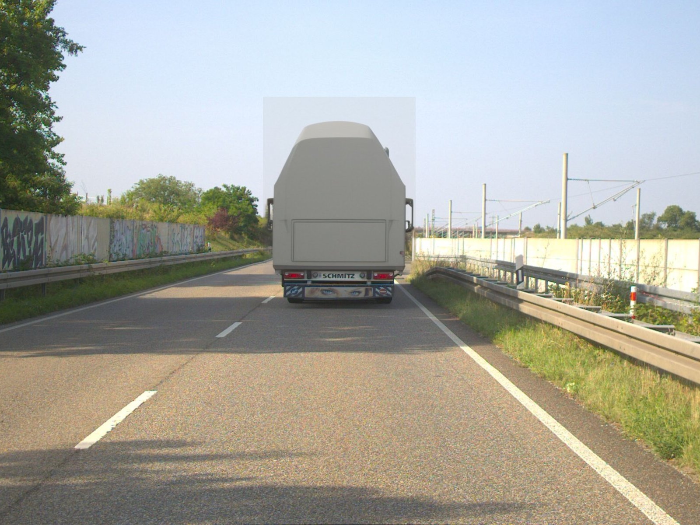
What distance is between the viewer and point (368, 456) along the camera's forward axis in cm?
1044

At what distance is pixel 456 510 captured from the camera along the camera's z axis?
27.4 feet

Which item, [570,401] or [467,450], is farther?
[570,401]

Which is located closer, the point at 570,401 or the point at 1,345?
the point at 570,401

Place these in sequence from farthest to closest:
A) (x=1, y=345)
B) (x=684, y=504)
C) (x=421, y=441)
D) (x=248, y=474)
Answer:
(x=1, y=345) → (x=421, y=441) → (x=248, y=474) → (x=684, y=504)

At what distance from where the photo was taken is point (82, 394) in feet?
46.2

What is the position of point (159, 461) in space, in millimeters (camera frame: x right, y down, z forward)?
(-1278, 1327, 10058)

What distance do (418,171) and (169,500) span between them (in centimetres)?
2262

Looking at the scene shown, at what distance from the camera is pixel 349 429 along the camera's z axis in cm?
1172

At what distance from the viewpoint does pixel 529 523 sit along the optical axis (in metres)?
8.04

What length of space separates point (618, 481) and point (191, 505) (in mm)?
2754

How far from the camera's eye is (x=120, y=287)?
37661 mm

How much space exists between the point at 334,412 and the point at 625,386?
296 cm

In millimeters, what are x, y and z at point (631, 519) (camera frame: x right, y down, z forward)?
(1527, 1388, 8141)

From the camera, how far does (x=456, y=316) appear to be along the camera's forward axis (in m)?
29.2

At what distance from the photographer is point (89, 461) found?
388 inches

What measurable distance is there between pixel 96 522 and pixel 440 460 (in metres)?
3.00

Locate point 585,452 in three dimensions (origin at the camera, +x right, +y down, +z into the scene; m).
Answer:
(1.66, 1.33, 10.59)

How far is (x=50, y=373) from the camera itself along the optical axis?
1620 cm

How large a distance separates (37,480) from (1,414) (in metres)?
3.54

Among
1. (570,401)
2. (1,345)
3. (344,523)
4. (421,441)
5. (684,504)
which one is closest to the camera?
(344,523)

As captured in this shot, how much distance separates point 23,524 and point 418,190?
76.6ft

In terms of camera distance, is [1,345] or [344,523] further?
[1,345]
